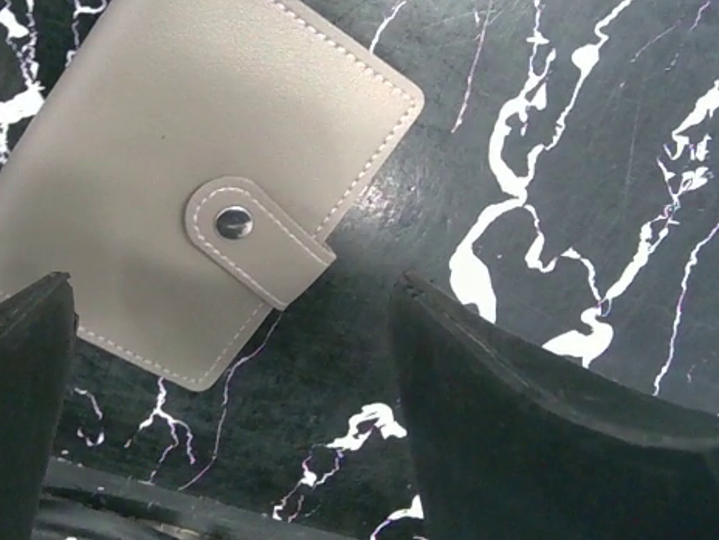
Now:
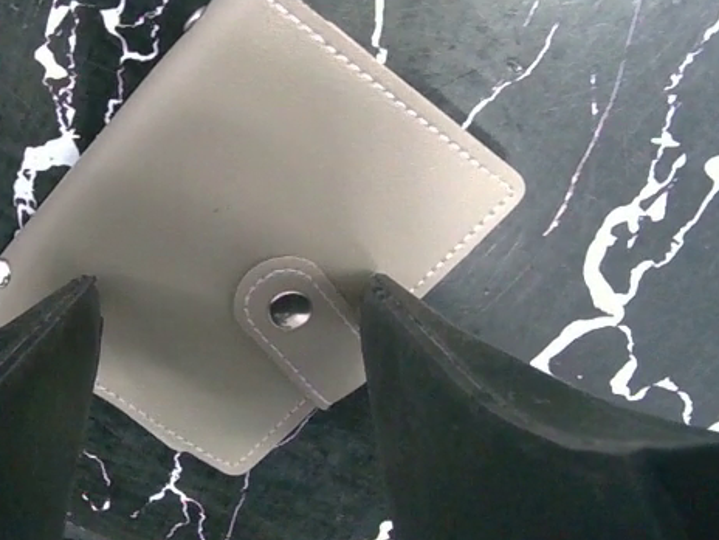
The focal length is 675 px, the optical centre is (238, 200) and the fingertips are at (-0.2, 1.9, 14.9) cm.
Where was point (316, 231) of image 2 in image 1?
[251, 150]
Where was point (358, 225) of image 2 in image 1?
[288, 142]
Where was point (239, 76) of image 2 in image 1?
[174, 17]
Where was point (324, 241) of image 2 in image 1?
[259, 158]
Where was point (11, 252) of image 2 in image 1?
out of view
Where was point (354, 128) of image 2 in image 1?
[275, 53]
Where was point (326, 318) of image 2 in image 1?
[266, 227]
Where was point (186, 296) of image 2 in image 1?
[142, 221]
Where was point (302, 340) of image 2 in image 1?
[249, 248]
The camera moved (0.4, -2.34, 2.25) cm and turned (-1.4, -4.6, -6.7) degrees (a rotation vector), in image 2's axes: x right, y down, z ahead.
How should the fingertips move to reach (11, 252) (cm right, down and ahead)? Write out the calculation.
Same point in image 1: out of view, so can't triangulate
Depth by eye: about 15.3 cm
Right of the camera = (x - centre x) * depth / focal length = (11 - 238) * 15.3 / 675 = -5.1 cm
Down from the camera = (y - centre y) * depth / focal length = (252 - 200) * 15.3 / 675 = 1.2 cm
From the fingertips = (right, down, depth) - fingertips = (-5.1, 1.2, 15.3) - (-0.2, 1.9, 14.9) = (-4.9, -0.7, 0.4) cm
Between the fingers? maybe
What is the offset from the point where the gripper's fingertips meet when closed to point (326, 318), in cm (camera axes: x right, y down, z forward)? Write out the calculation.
Same point in image 1: (266, 227)
Lens distortion: small
Corrected for the turn = (266, 227) rotated by (1.4, 4.6, 6.7) degrees = (318, 217)
Disparity in y = 217 - 318 = -101 px
Pixels from centre = 217 - 200 = 17 px
Depth = (focal length * move down - pixels from centre * move ahead) / disparity = (675 * (-2.34) - 17 * 2.25) / (-101) = (-1579.5 - 38.25) / (-101) = -1617.75 / (-101) = 16.0 cm
Right of the camera = (x - centre x) * depth / focal length = (326 - 238) * 16.0 / 675 = 2.1 cm
Down from the camera = (y - centre y) * depth / focal length = (318 - 200) * 16.0 / 675 = 2.8 cm
From the fingertips = (right, down, depth) - fingertips = (2.1, 2.8, 16.0) - (-0.2, 1.9, 14.9) = (2.3, 0.9, 1.1) cm
Between the fingers? maybe
